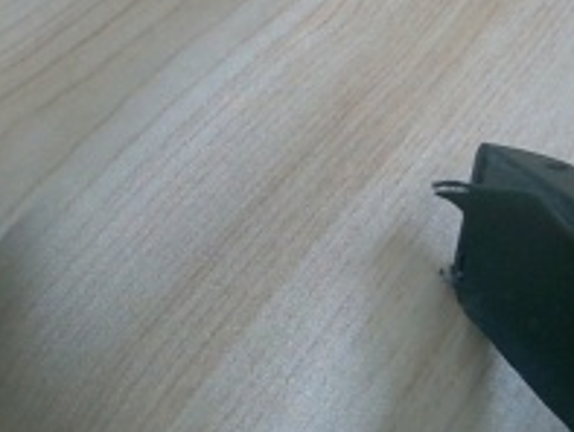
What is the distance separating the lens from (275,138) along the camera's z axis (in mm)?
120

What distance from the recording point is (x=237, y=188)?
0.377 ft

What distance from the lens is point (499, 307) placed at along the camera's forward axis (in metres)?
0.094

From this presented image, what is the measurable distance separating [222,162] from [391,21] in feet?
0.156

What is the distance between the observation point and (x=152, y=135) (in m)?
0.116

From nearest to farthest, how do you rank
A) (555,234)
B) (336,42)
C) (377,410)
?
(555,234), (377,410), (336,42)

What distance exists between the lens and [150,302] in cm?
10.5

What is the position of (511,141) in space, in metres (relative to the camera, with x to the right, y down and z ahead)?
(0.041, -0.014, 0.128)

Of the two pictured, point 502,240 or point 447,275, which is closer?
point 502,240

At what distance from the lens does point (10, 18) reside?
0.120 m

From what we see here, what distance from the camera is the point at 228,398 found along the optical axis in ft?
0.334

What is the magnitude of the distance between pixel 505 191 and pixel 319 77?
49 mm

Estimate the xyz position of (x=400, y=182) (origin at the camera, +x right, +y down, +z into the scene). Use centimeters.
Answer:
(2.0, -0.6, 12.1)

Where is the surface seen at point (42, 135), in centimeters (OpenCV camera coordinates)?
(-4.5, -1.5, 11.2)

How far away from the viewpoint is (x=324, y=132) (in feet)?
0.400

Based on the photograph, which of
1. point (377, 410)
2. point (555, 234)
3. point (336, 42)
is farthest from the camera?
point (336, 42)

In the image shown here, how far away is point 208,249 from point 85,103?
37mm

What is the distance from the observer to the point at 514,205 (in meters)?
0.089

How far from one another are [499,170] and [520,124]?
4.0cm

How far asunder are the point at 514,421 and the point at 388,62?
68mm

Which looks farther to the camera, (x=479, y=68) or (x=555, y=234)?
(x=479, y=68)

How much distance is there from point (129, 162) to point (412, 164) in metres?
0.052

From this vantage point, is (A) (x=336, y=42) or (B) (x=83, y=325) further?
(A) (x=336, y=42)
